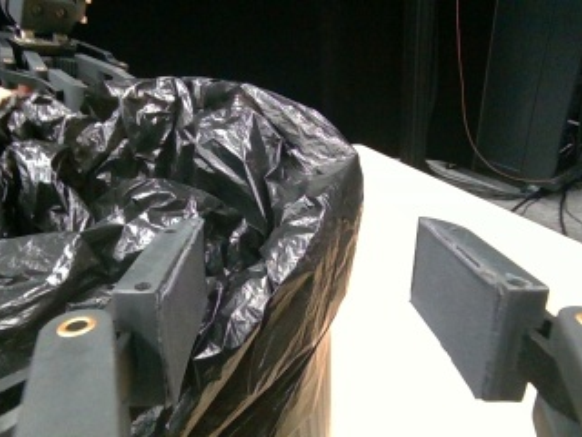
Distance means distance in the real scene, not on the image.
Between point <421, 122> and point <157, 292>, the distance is 178.1 cm.
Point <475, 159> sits 172.4 cm from the camera.
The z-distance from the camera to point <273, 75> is 137.7 cm.
